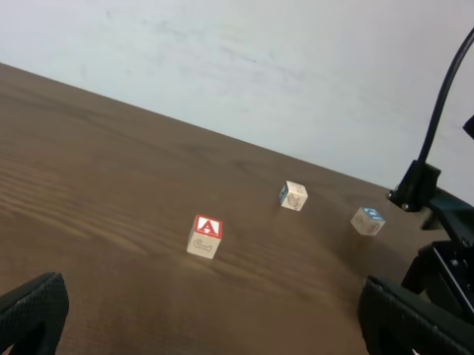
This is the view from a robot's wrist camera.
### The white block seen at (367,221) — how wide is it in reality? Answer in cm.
The white block seen at (367,221): about 4.1 centimetres.

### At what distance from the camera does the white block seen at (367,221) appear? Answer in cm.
Depth: 46.4 centimetres.

